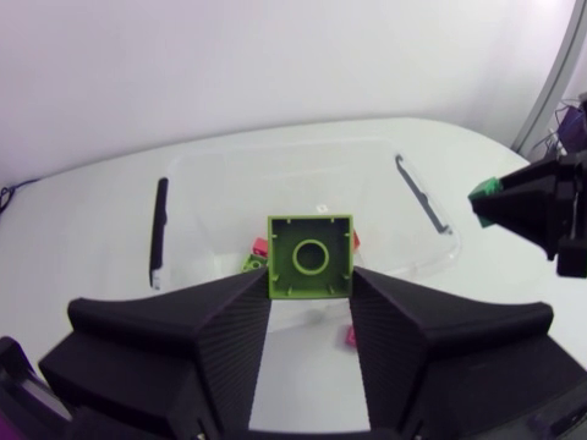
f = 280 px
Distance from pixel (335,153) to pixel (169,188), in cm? 19.8 centimetres
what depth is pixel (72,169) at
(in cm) 51.9 centimetres
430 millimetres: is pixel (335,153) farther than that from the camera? no
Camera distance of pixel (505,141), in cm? 103.9 centimetres
